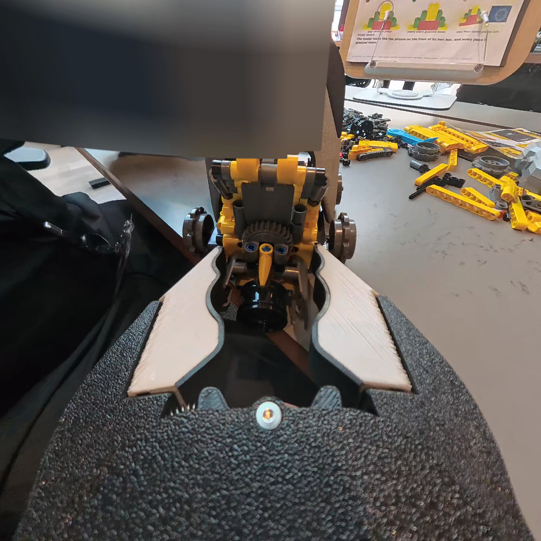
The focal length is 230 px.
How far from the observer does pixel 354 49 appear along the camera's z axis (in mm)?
483

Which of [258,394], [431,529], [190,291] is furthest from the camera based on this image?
[258,394]

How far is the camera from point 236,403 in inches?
4.90

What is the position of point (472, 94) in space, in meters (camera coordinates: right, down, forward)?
(1.115, -0.972, 1.253)

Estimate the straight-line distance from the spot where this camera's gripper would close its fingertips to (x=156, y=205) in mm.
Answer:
169

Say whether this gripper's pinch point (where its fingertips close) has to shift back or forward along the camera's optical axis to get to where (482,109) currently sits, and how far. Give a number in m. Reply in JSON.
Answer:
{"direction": "forward", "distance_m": 0.344}

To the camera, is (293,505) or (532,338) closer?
(293,505)

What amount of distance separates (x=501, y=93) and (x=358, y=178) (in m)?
1.636

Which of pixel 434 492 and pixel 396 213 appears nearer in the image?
pixel 434 492

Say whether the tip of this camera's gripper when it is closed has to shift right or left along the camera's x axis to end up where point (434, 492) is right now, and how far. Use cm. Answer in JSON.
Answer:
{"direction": "right", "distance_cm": 3.0}

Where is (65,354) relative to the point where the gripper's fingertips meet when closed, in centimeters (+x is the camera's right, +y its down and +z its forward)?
(-20.1, 9.6, 7.1)

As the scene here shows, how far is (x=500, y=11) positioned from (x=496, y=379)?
0.666 metres

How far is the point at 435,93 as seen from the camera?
0.596 metres

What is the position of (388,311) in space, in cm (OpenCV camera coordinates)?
(4.5, 1.6, 8.6)

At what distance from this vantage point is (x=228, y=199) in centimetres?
12.2

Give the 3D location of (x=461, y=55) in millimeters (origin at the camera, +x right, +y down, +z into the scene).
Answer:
(367, -413, 435)

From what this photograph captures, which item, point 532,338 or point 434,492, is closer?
point 434,492

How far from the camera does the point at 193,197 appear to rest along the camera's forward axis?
26.2 centimetres

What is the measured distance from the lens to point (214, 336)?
0.248 feet

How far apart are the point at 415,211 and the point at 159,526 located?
282 millimetres

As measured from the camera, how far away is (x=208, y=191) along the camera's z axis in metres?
0.271

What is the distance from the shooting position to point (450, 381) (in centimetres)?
6.3

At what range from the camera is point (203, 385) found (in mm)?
67

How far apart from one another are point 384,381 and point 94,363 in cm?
27.0

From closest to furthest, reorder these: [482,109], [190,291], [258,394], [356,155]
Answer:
[190,291]
[258,394]
[356,155]
[482,109]

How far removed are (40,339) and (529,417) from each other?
1.148ft

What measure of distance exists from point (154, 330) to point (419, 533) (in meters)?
0.079
